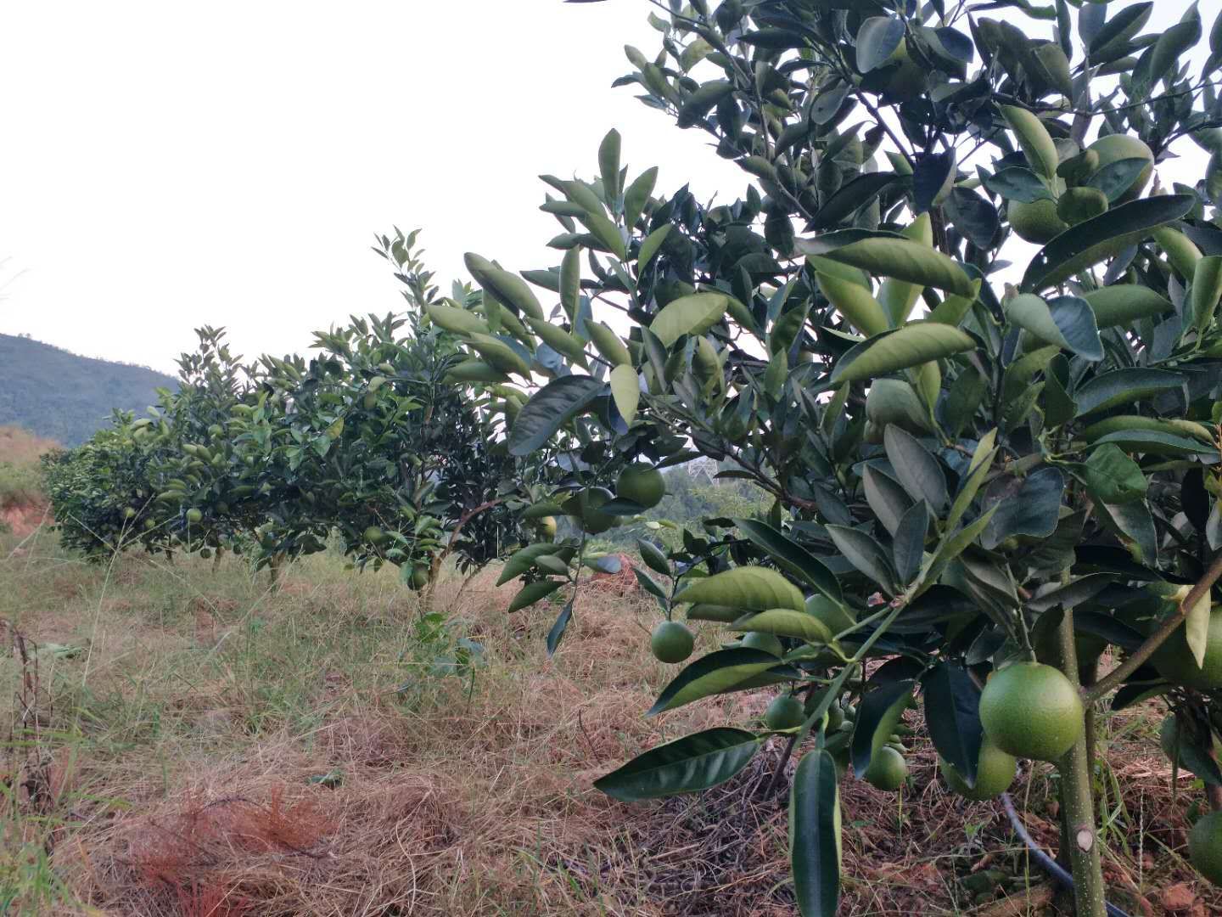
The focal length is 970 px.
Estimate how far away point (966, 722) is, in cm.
68.9
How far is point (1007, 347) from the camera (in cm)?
65.7
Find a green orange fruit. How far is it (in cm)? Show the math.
Pixel: (1032, 711)
Endpoints: (985, 685), (1079, 736)
Apparent size = sqrt((1079 - 985)^2 + (736 - 685)^2) = 107 px
Real size: about 6.8 cm
Depth = focal length * real size / apparent size = 970 * 6.8 / 107 = 61.6 cm
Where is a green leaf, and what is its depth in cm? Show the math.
Pixel: (1102, 239)
Endpoints: (1023, 279), (1191, 194)
Apparent size = sqrt((1191 - 1023)^2 + (279 - 194)^2) = 188 px
Real size: about 11.5 cm
Depth = focal length * real size / apparent size = 970 * 11.5 / 188 = 59.3 cm
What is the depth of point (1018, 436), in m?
0.70
